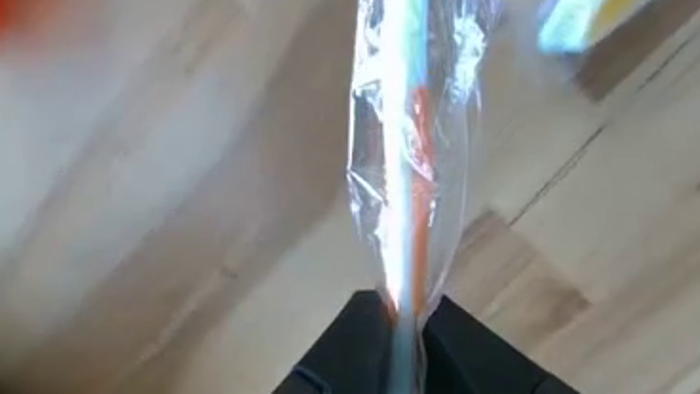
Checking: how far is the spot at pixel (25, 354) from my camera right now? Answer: ~19.9 cm
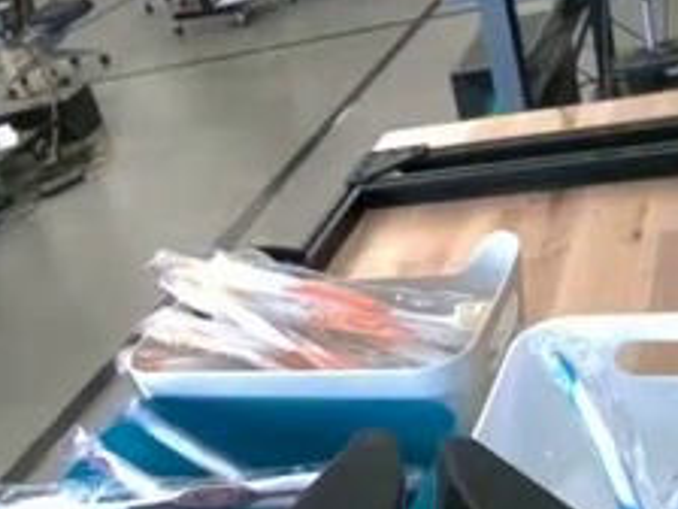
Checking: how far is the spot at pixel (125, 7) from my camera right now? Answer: ~634.3 cm
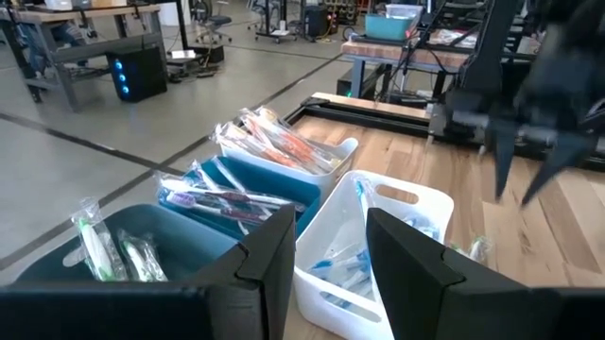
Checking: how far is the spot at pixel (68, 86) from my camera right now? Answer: ~285.0 cm
